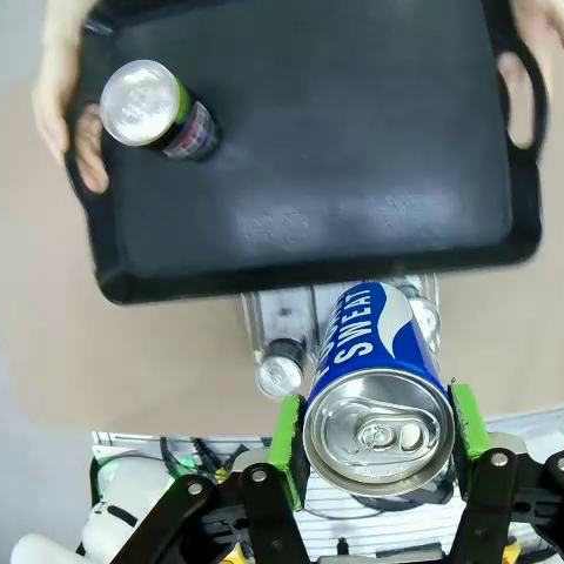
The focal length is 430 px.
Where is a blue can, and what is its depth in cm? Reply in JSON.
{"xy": [377, 425], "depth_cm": 13.0}
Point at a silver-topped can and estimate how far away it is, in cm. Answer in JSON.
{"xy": [148, 111], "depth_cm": 21.3}
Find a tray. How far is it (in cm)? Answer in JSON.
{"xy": [367, 161], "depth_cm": 34.2}
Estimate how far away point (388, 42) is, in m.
0.32
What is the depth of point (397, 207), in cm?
35.1
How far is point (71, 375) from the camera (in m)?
0.58
